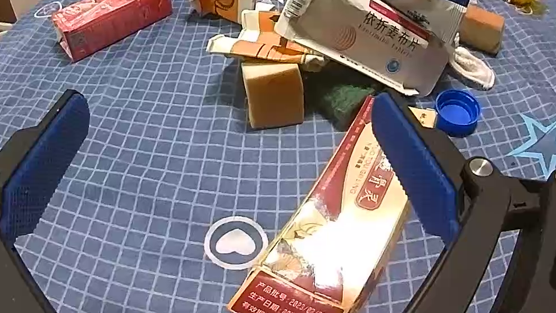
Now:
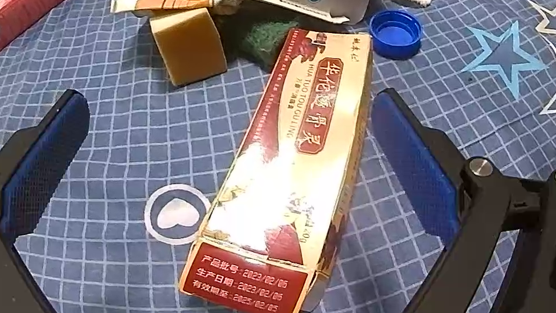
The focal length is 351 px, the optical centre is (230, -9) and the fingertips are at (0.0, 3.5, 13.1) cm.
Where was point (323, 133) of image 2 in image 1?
[382, 193]
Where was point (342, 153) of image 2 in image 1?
[394, 214]
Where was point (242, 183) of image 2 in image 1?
[305, 226]
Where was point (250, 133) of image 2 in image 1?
[319, 184]
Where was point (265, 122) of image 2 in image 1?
[334, 177]
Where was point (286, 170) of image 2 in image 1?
[343, 220]
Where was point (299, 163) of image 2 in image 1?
[356, 216]
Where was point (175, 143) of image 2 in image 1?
[245, 180]
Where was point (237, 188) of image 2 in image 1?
[300, 229]
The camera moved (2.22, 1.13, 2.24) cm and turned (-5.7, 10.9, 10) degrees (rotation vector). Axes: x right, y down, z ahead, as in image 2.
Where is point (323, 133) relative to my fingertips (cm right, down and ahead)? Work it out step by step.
Same point in image 1: (382, 193)
Lens distortion: too large to triangulate
Depth ≈ 15.7 cm
Right of the camera ≈ 4.6 cm
Down from the camera ≈ 7.0 cm
From the fingertips = (right, down, depth) - fingertips = (4.6, 7.0, 15.7) - (0.0, 3.5, 13.1) = (4.6, 3.5, 2.6) cm
Between the fingers? no
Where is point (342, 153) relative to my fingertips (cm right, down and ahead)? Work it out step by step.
Same point in image 1: (394, 214)
Lens distortion: too large to triangulate
Depth ≈ 14.6 cm
Right of the camera ≈ 5.3 cm
Down from the camera ≈ 7.6 cm
From the fingertips = (right, down, depth) - fingertips = (5.3, 7.6, 14.6) - (0.0, 3.5, 13.1) = (5.3, 4.1, 1.5) cm
Between the fingers? no
